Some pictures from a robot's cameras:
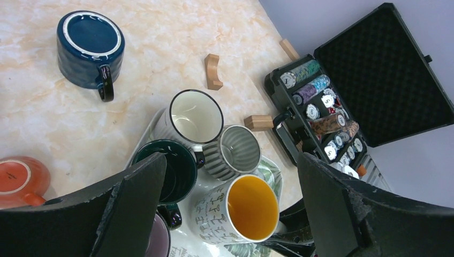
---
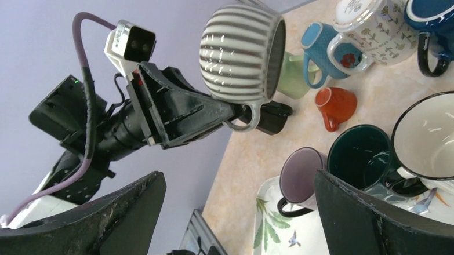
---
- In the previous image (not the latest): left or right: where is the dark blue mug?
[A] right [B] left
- [B] left
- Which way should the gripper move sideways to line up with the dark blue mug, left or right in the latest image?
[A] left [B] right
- [B] right
